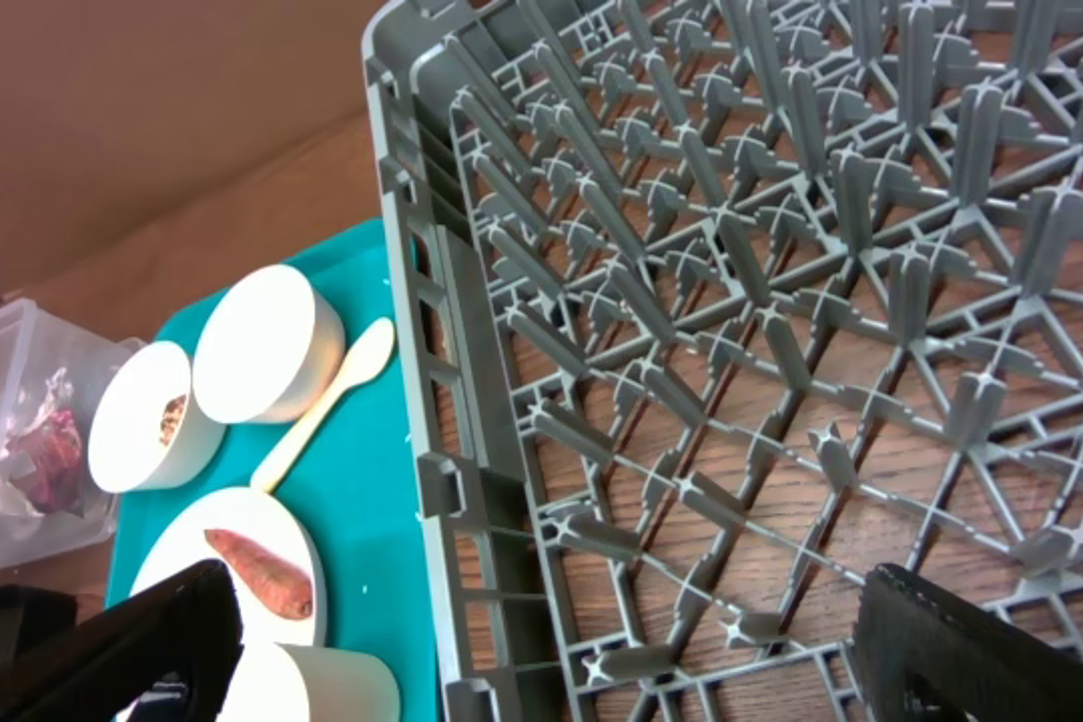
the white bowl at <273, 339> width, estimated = 0.12m
